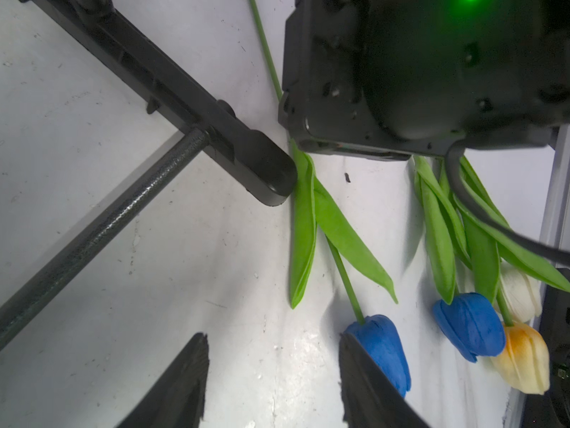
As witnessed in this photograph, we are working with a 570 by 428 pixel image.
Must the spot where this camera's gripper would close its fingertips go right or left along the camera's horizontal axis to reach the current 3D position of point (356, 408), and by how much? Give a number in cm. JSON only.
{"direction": "right", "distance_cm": 2.7}

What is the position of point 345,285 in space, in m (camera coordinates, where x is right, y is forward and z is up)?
(0.041, 0.166, -0.045)

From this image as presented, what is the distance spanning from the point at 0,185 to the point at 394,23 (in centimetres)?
20.4

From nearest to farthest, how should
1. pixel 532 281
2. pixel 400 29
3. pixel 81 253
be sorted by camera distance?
pixel 400 29 < pixel 81 253 < pixel 532 281

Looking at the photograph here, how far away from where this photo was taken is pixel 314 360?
162 mm

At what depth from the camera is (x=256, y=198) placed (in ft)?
0.568

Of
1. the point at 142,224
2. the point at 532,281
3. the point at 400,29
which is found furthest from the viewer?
the point at 532,281

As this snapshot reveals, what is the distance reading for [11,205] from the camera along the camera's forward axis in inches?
4.97

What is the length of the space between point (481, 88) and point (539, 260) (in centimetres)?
19.6

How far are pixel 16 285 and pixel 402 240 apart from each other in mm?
255

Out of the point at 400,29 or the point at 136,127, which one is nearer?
the point at 400,29

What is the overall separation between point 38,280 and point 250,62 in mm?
193

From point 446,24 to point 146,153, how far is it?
162 mm

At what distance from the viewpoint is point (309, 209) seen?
16.5 cm

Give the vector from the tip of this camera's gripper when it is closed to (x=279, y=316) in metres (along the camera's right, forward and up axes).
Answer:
(0.000, 0.065, -0.014)

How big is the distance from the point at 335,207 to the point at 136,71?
0.504ft

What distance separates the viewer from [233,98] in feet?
0.604

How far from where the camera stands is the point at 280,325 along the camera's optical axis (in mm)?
160

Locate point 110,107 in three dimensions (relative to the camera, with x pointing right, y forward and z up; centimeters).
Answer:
(-11.6, 15.3, 6.6)

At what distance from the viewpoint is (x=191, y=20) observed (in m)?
0.187

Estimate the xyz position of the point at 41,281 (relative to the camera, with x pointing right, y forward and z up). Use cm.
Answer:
(-11.8, 11.2, -3.1)

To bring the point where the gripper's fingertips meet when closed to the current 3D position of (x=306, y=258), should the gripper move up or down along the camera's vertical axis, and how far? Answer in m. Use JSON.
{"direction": "up", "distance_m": 0.021}

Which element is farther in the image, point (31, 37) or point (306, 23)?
point (31, 37)

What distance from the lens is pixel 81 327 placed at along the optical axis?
0.126 m

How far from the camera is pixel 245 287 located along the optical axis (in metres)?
0.158

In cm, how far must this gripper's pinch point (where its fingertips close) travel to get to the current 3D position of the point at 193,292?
7.4

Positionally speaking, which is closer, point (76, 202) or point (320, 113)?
point (320, 113)
